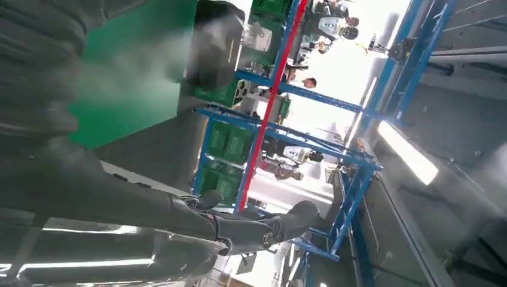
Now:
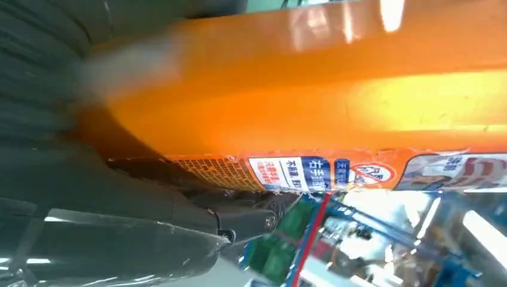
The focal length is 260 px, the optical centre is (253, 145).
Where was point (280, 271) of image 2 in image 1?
[229, 193]
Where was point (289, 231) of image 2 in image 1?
[234, 157]
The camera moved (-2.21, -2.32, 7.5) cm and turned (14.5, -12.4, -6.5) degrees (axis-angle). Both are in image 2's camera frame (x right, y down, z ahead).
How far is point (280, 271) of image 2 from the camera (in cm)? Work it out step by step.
Same point in image 1: (229, 193)
Lens distortion: small
Corrected for the turn = (229, 193) rotated by (-14.5, 12.4, 6.5) degrees = (276, 266)
Disparity in y = 266 - 271 = -5 px, too small to triangulate
Depth by eye ≈ 246.2 cm
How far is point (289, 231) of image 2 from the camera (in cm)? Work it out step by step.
Same point in image 1: (234, 157)
Lens distortion: small
Corrected for the turn = (234, 157) rotated by (-14.5, 12.4, 6.5) degrees = (286, 227)
Disparity in y = 227 - 231 = -4 px, too small to triangulate
Depth by eye ≈ 242.2 cm
